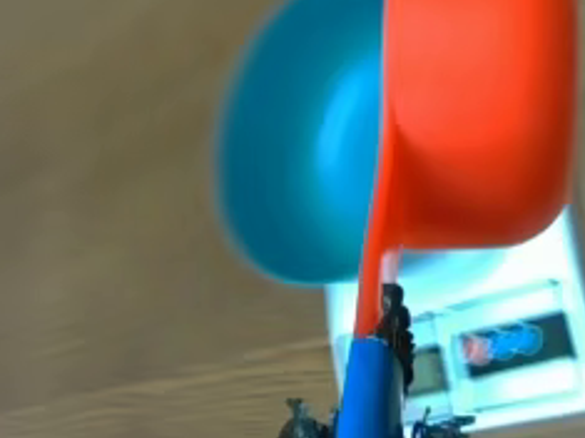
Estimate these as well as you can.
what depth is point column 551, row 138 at About 10.4 centimeters.
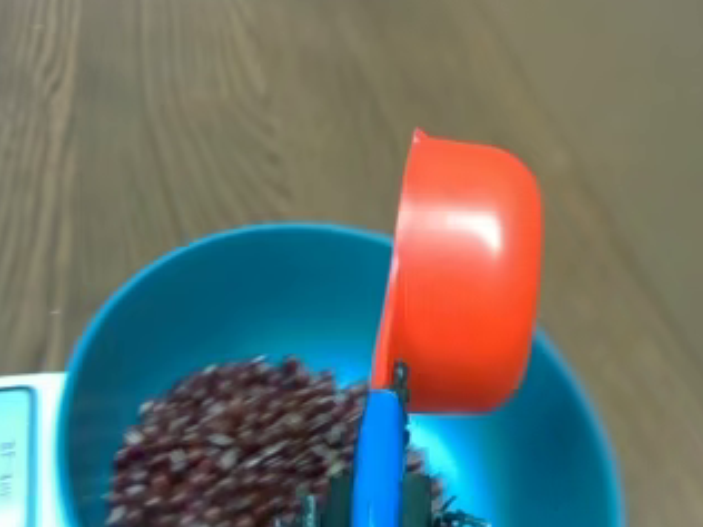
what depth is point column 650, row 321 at About 47.1 centimeters.
